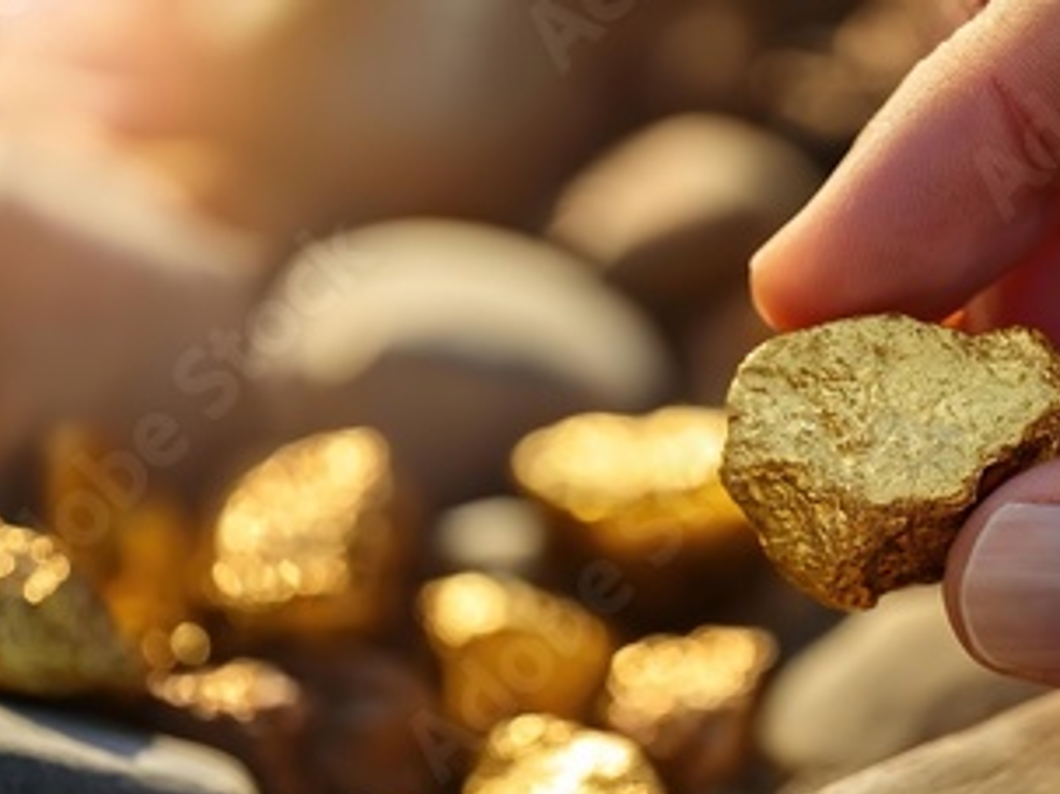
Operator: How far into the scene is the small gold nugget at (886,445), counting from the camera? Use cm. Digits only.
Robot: 22.5
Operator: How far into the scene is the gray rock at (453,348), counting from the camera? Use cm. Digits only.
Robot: 32.9
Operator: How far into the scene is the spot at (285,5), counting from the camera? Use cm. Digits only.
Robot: 37.9
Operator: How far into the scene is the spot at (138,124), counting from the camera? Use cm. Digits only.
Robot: 38.9
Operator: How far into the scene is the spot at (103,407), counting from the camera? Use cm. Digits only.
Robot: 30.3
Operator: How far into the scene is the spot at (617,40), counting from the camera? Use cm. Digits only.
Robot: 40.5
